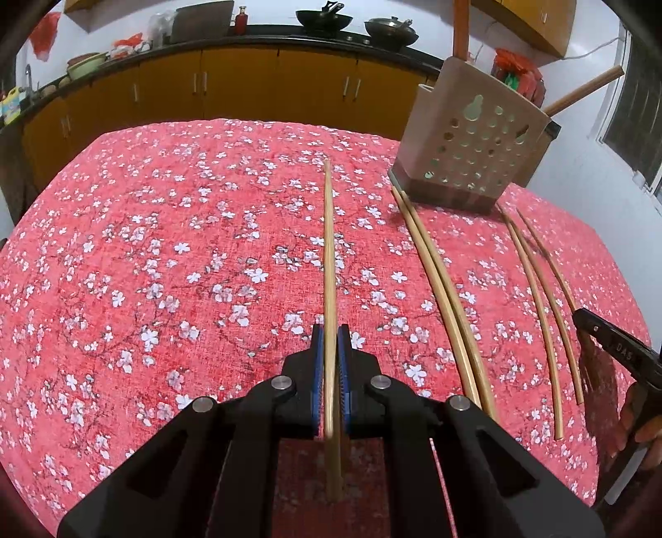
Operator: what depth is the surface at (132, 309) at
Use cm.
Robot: It's 11.4 cm away.
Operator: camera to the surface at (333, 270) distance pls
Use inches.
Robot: It's 6.2 in away.
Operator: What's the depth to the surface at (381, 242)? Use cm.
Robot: Around 18.7 cm.
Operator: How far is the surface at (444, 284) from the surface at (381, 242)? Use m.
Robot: That's roughly 0.056 m.
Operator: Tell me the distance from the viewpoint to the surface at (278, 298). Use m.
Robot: It's 0.141 m away.
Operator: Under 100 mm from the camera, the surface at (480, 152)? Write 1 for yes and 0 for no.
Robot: 0
